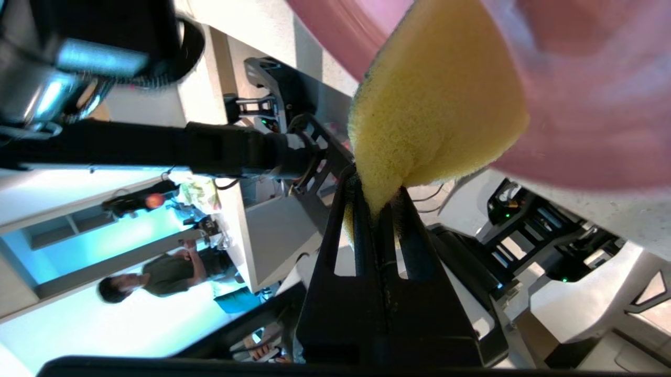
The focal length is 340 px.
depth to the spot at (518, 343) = 17.5 inches
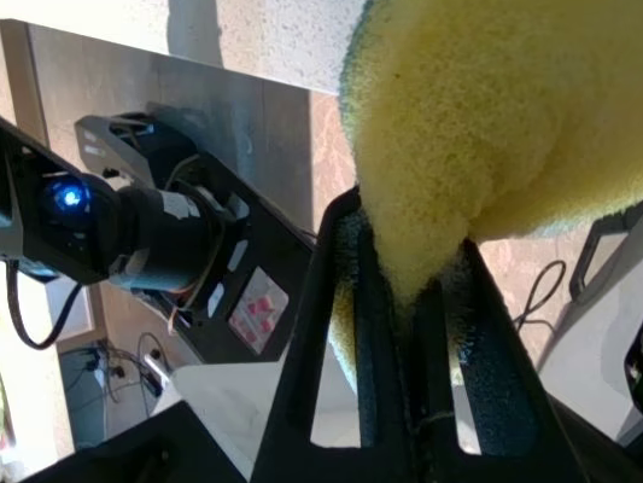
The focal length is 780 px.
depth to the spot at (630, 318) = 43.8 inches
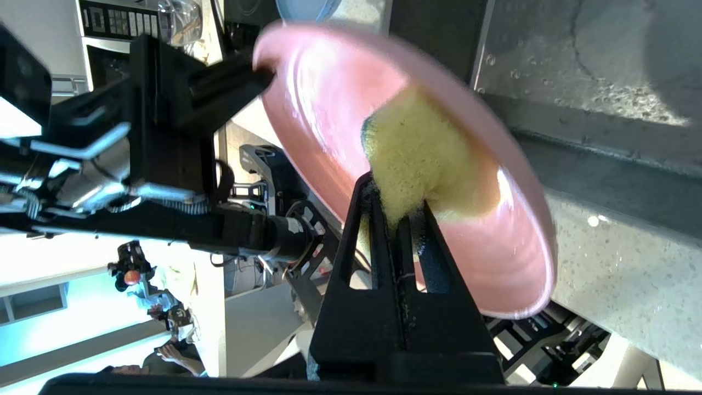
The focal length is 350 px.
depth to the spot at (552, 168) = 15.7 inches
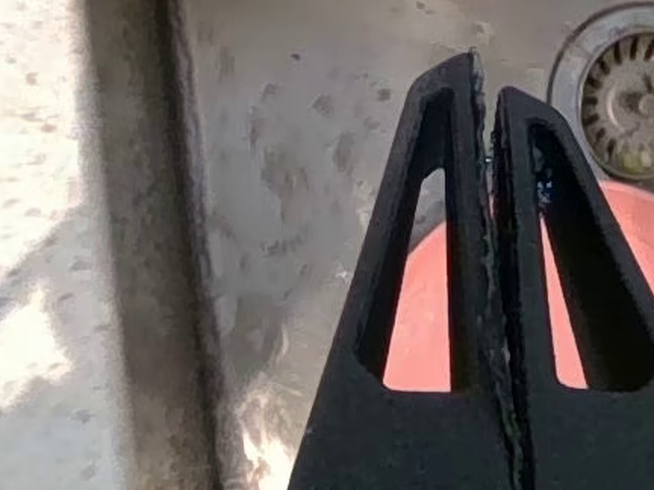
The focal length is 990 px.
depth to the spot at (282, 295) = 18.4 inches
